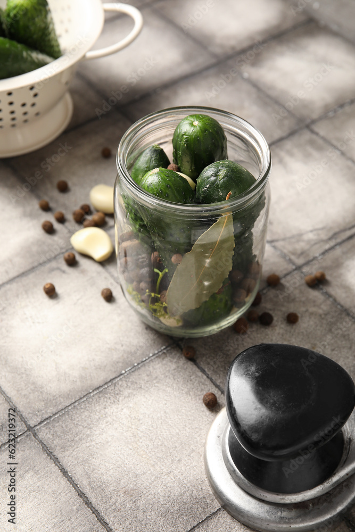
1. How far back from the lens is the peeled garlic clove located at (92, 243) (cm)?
51.0 cm
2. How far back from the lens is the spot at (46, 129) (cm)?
58.1 cm
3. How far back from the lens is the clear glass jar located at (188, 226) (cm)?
39.5 cm
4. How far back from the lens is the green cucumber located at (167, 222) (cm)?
39.8 cm
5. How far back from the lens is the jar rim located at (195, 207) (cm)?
38.6 cm
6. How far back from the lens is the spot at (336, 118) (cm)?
61.2 cm
